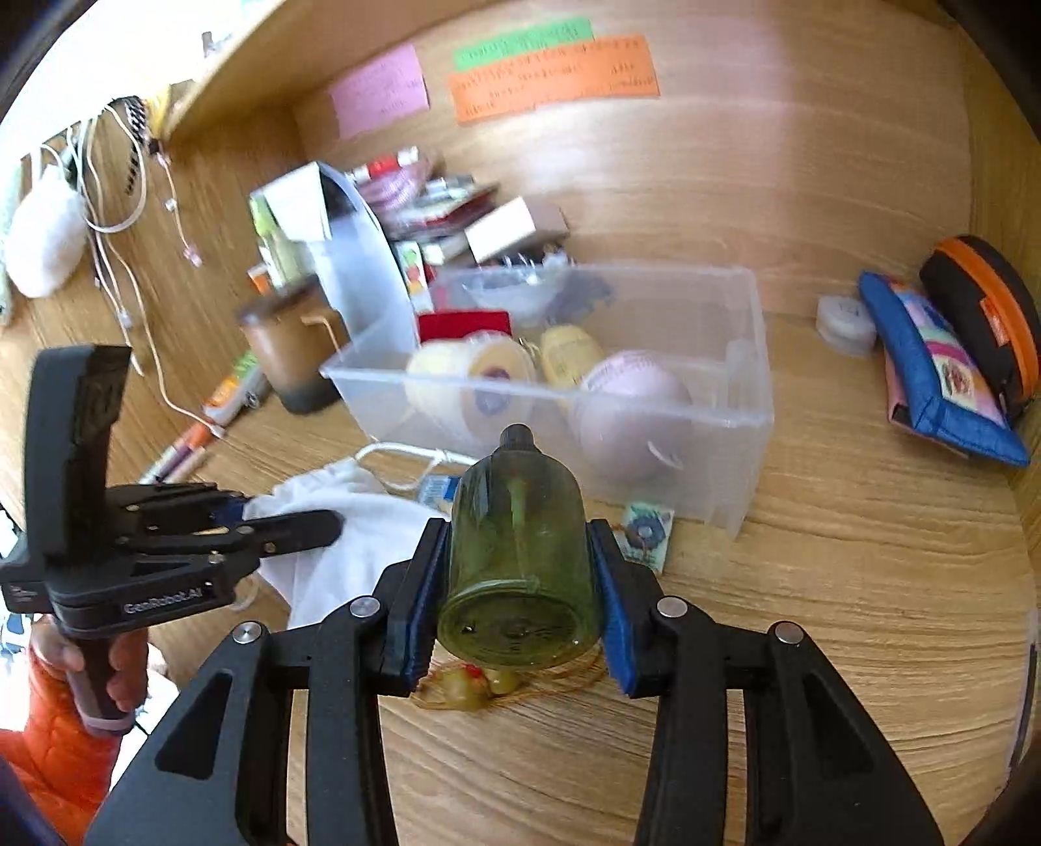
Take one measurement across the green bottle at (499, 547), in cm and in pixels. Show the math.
Actual size ≈ 3.7 cm
Edge pixels: (449, 545), (590, 553)
Size in pixels = √((590 − 449)² + (553 − 545)²) = 141 px
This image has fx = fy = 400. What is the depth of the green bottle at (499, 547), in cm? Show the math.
Depth = focal length × actual size ÷ size in pixels = 400 × 3.7 ÷ 141 = 10.5 cm
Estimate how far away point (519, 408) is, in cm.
18.4
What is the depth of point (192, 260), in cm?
32.0
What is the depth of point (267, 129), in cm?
34.7
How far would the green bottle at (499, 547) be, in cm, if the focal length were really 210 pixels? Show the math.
Depth = focal length × actual size ÷ size in pixels = 210 × 3.7 ÷ 141 = 5.5 cm
